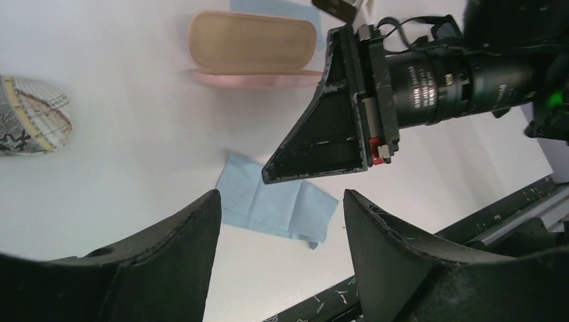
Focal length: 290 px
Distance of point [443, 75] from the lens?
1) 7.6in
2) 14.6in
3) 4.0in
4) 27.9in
1
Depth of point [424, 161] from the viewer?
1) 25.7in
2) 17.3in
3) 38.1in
2
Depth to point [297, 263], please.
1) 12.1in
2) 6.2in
1
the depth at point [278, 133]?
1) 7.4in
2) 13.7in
2
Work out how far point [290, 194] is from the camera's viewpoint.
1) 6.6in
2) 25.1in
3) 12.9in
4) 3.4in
3
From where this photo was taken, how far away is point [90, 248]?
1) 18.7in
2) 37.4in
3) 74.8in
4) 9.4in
4
